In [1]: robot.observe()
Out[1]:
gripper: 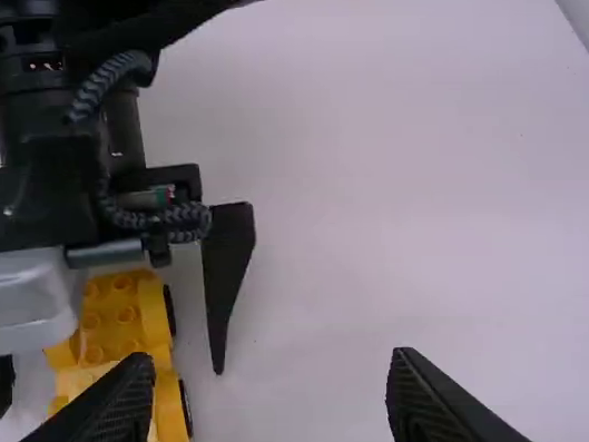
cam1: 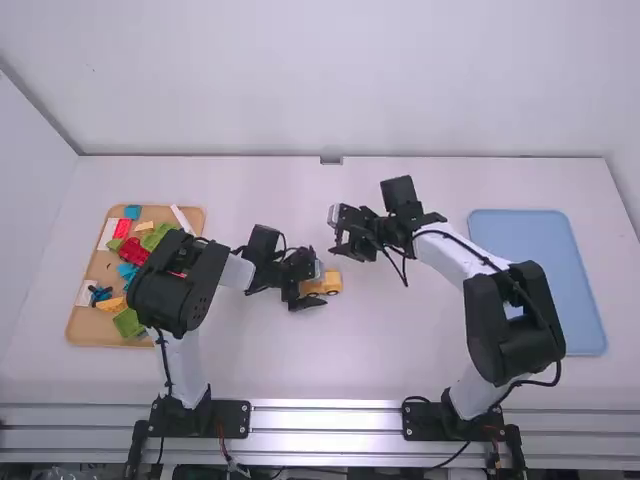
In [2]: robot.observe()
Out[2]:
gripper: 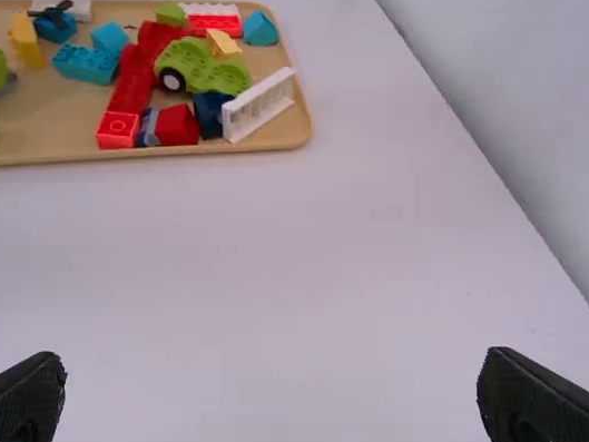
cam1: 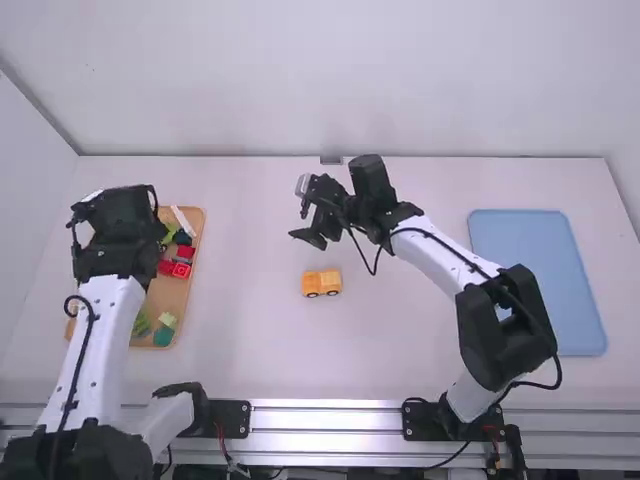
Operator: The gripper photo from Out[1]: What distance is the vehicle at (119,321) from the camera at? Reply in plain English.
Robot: The vehicle at (119,321) has a depth from the camera of 20.1 cm.
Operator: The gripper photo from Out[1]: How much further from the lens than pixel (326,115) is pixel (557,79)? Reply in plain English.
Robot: The depth of pixel (557,79) minus the depth of pixel (326,115) comes out to 6.2 cm.
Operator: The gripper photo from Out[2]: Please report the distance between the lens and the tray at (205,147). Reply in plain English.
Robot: From where the picture was taken, the tray at (205,147) is about 40.4 cm away.
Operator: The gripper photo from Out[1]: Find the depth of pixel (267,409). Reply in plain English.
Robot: The camera sees pixel (267,409) at a depth of 22.0 cm.
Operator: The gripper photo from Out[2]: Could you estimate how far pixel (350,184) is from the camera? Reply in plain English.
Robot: The z-distance from the camera to pixel (350,184) is 42.3 cm.
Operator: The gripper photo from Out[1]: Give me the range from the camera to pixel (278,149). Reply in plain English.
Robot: Pixel (278,149) sits 29.3 cm from the camera.
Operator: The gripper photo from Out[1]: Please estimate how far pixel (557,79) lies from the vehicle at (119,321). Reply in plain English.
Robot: Taking depth into account, pixel (557,79) and the vehicle at (119,321) are 38.8 cm apart.
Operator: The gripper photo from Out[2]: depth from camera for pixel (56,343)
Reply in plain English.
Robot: Pixel (56,343) appears at a camera distance of 29.1 cm.
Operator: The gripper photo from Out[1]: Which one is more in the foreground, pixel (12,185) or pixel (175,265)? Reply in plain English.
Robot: Between pixel (12,185) and pixel (175,265), the one that comes first in depth is pixel (12,185).
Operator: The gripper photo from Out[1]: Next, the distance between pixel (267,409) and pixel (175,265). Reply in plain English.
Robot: A straight line from pixel (267,409) to pixel (175,265) would be 9.2 cm long.
